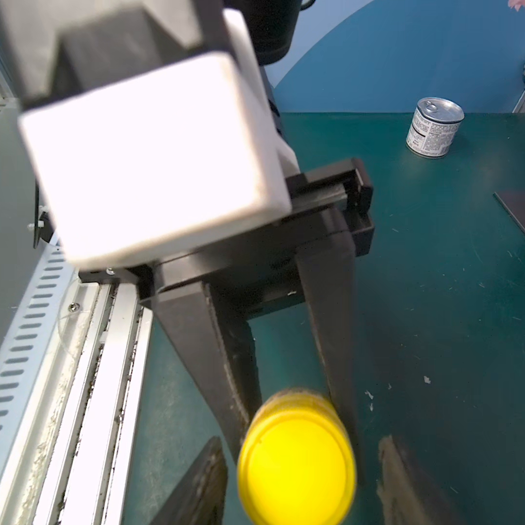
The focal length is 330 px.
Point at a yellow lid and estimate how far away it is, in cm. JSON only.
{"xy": [294, 459], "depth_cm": 8.8}
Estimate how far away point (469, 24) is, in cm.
57.7
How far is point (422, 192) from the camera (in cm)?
50.5
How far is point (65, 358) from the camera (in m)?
0.301
